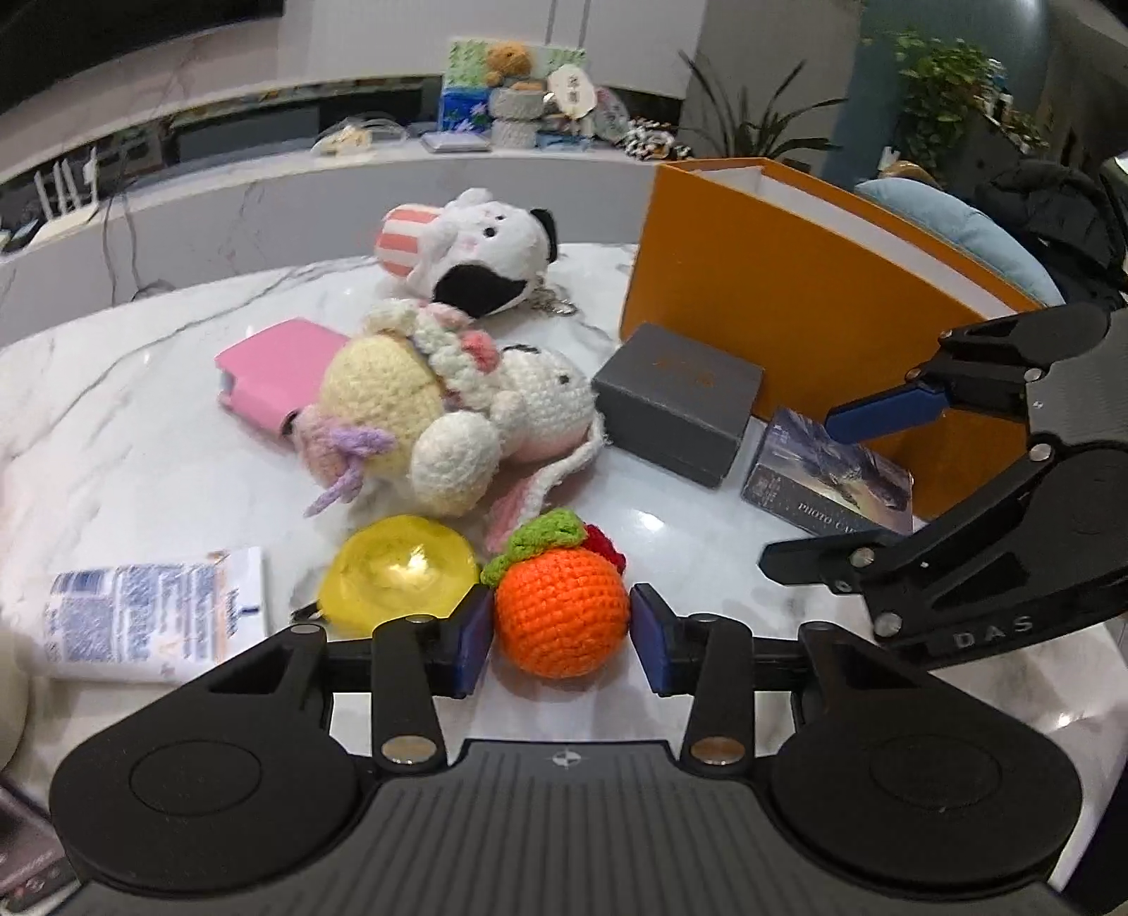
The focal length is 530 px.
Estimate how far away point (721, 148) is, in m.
1.445
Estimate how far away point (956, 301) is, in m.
0.186
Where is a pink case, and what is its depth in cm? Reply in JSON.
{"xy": [276, 370], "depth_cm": 22.8}
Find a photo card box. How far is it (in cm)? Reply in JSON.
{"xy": [832, 480], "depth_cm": 22.7}
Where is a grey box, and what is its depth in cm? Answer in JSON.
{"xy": [676, 405], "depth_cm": 23.0}
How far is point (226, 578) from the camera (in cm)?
16.4
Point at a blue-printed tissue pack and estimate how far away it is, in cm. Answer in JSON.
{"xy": [155, 609], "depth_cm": 14.0}
